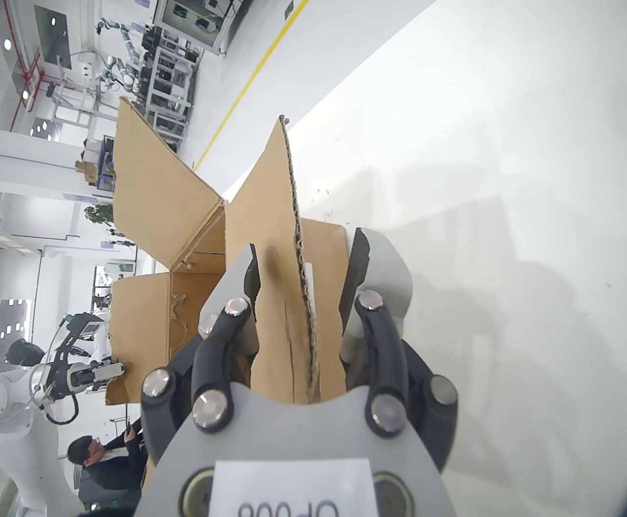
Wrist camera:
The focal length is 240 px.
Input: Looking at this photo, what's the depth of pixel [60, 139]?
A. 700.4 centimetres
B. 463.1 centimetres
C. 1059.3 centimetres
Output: B. 463.1 centimetres
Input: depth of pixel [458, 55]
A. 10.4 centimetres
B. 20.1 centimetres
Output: B. 20.1 centimetres
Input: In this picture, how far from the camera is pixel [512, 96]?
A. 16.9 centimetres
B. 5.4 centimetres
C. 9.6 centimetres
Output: A. 16.9 centimetres
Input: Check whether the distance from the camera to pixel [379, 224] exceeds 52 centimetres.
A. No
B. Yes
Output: A. No
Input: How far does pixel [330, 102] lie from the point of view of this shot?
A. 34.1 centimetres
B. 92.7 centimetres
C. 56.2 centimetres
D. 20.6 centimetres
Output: A. 34.1 centimetres
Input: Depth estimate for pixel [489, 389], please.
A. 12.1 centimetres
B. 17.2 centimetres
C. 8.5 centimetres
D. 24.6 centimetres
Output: B. 17.2 centimetres
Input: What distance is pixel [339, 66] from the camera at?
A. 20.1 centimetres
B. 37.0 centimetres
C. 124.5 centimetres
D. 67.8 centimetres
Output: C. 124.5 centimetres
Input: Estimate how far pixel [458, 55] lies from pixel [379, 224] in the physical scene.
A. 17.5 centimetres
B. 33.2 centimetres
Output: A. 17.5 centimetres
